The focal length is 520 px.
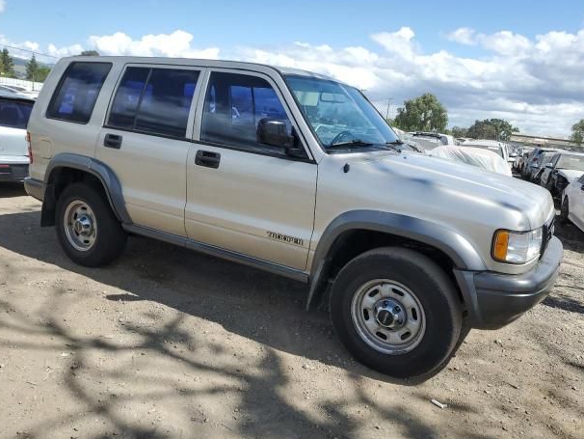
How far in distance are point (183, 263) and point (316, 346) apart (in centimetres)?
212

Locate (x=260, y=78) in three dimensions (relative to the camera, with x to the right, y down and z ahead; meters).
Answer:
(-0.24, -1.10, 4.03)

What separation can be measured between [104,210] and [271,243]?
1.86 m

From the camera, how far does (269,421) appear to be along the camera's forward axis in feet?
9.68

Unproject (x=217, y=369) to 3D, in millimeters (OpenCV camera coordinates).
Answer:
(-500, 999, 3451)

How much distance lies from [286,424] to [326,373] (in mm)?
655

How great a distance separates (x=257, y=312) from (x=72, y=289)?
1.65 meters

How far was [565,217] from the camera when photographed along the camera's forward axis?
10.6 metres

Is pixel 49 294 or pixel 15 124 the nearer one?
pixel 49 294

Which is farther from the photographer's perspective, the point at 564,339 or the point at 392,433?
the point at 564,339

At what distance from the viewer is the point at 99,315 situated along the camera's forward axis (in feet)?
13.4

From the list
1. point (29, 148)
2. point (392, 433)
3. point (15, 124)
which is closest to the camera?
point (392, 433)

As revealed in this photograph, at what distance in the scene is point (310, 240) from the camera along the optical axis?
3.75 m

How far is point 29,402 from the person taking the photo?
2916 mm

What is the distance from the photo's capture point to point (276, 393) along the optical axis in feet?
10.6

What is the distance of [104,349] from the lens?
11.7 ft

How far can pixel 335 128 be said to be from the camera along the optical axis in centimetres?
403

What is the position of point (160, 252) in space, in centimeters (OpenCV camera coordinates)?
(-147, 37, 575)

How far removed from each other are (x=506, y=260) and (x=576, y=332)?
1.99 meters

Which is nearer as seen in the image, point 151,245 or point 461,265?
point 461,265

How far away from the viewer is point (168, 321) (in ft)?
13.4

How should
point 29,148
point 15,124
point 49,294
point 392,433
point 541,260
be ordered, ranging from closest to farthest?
1. point 392,433
2. point 541,260
3. point 49,294
4. point 29,148
5. point 15,124

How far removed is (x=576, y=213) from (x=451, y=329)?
7.59 metres
